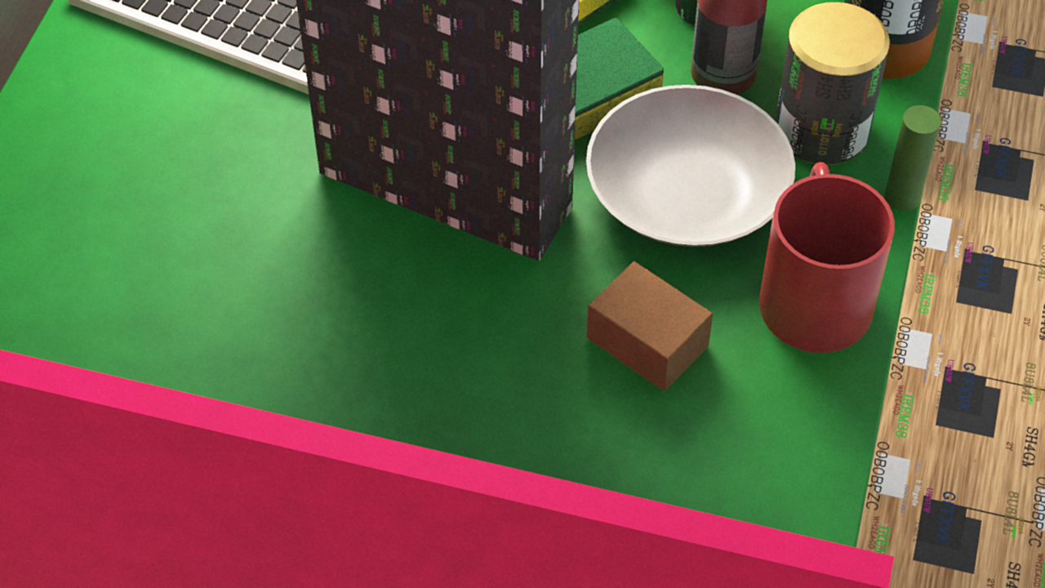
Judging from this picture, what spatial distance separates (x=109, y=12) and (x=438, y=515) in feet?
2.177

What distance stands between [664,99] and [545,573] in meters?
0.499

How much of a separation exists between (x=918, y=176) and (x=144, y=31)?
2.079 feet

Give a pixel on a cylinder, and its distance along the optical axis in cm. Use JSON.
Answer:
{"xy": [912, 158], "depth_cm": 140.8}

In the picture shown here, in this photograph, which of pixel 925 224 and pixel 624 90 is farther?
pixel 925 224

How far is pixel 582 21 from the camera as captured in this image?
156.9 cm

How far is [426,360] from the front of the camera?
137.6cm

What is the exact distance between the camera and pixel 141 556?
1240 millimetres

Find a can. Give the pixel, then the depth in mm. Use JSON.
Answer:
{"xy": [831, 82], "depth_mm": 1404}

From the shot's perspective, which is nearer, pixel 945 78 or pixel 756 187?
pixel 756 187

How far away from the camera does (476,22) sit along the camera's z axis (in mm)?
1254

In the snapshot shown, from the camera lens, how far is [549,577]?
3.652 ft

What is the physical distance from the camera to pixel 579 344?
4.543 feet

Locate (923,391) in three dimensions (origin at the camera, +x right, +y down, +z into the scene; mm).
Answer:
(458, 111, 2186)

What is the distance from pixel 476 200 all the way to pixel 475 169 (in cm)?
3.6

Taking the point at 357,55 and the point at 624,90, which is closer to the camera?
the point at 357,55

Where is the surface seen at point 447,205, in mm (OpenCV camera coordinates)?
(-56, -66, 1429)

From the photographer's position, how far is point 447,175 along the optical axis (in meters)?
1.400

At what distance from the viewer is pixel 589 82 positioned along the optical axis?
4.887 ft
